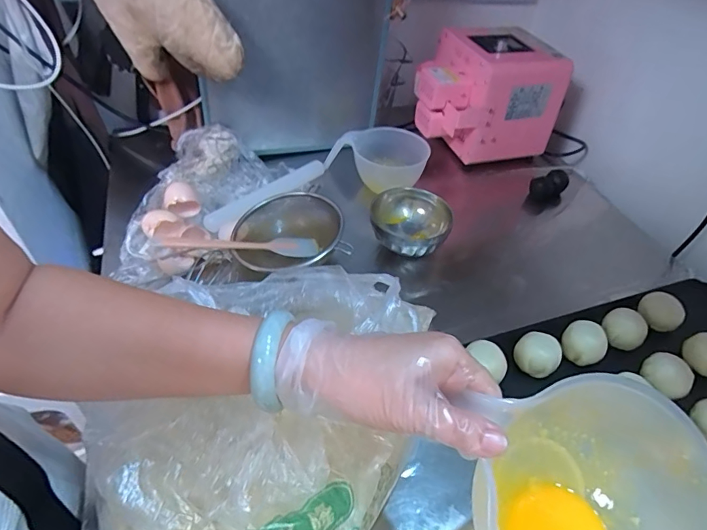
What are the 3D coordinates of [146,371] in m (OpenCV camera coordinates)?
(-0.122, 0.063, 0.284)

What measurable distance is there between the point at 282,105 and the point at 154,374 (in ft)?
1.779

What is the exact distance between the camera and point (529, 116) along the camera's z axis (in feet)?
2.469

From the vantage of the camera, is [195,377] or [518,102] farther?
[518,102]

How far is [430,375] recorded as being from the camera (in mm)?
253

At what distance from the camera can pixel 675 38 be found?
76.5 centimetres

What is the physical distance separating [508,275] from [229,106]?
0.502 meters

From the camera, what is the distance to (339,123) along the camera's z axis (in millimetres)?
820

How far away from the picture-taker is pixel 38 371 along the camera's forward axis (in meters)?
0.296

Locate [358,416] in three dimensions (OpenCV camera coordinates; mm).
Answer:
(3, 84, 255)

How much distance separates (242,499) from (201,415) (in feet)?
0.209

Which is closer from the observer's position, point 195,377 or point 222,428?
point 195,377

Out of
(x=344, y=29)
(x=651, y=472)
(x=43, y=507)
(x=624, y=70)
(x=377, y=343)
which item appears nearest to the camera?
(x=377, y=343)

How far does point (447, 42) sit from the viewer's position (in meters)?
0.790

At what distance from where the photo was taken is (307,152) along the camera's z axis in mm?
839

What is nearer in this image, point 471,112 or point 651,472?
point 651,472

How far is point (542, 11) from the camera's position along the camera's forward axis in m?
0.879

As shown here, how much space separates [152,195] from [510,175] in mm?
584

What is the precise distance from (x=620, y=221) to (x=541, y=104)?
23.6 cm

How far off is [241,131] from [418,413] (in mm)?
638

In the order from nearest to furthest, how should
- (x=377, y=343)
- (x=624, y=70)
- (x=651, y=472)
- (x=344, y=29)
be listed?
(x=377, y=343), (x=651, y=472), (x=344, y=29), (x=624, y=70)

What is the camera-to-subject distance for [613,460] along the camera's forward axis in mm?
319

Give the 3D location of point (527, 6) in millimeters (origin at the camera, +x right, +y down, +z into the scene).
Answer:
(353, -522, 894)
